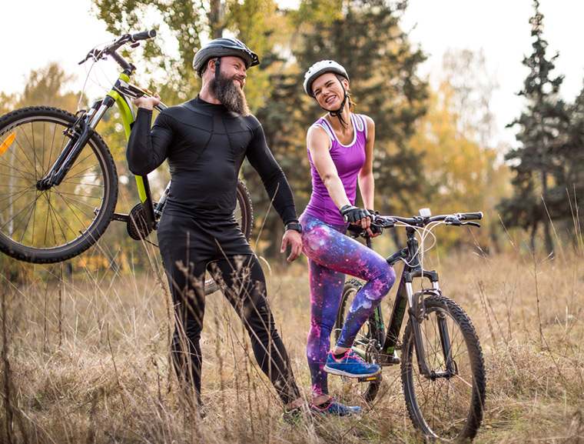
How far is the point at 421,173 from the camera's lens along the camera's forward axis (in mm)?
17828

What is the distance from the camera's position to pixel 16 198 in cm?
330

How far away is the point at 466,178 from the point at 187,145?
22.2 m

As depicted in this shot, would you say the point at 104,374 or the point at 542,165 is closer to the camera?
the point at 104,374

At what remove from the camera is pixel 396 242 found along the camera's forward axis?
2252 cm

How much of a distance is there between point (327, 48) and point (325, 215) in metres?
13.9

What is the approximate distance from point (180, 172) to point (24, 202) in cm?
114

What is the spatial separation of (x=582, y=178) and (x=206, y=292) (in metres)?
12.0

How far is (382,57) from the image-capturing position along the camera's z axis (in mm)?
16516

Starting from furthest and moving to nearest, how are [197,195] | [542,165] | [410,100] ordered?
1. [410,100]
2. [542,165]
3. [197,195]

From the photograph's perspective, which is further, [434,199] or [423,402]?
[434,199]

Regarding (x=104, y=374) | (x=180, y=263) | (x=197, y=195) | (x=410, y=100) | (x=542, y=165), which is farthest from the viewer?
(x=410, y=100)

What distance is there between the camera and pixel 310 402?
3492 millimetres

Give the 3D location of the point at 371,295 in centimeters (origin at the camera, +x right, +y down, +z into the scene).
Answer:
(48, 44, 301)

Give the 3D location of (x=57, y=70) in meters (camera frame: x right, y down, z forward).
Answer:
(-4.69, -3.02, 9.89)

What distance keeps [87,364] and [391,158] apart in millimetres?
14720

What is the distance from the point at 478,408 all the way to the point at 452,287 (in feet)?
20.5

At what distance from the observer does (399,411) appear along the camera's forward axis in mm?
3258

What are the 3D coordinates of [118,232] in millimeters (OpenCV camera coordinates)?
(-4577, 264, 13086)

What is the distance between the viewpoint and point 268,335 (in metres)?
2.94

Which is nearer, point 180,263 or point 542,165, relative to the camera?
point 180,263

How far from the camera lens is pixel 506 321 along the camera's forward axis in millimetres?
5676

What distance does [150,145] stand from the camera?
108 inches
